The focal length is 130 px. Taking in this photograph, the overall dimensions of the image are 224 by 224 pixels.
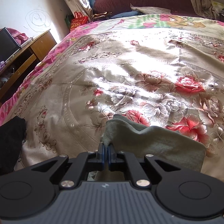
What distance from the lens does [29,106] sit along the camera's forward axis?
491mm

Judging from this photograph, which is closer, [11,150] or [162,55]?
[11,150]

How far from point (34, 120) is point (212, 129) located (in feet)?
1.811

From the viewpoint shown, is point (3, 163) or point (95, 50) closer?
point (3, 163)

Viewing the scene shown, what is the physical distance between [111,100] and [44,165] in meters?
0.296

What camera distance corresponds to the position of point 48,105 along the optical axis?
43.4 cm

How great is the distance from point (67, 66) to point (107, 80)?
9.92 inches

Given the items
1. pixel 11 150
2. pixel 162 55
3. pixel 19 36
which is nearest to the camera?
pixel 11 150

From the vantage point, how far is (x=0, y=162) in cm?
28.5

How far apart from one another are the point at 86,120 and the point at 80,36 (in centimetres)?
83.2

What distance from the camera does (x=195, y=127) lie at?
0.794ft

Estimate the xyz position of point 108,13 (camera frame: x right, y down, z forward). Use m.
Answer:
(-0.021, -1.488, 1.526)

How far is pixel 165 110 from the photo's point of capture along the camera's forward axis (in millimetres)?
294

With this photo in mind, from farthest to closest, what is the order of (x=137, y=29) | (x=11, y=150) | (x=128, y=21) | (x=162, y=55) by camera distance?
(x=128, y=21) → (x=137, y=29) → (x=162, y=55) → (x=11, y=150)

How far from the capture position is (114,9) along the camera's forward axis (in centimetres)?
155.0

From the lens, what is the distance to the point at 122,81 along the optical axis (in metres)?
0.397

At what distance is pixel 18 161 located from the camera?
13.08 inches

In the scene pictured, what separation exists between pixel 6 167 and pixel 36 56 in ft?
4.216

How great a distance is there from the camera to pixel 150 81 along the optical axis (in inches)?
14.42

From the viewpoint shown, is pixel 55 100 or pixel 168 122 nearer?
pixel 168 122

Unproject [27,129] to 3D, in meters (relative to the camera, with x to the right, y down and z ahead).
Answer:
(-0.321, 0.064, 0.411)

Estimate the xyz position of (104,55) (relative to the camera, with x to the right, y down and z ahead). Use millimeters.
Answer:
(-28, -251, 531)

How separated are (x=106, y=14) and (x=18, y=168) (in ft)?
6.650
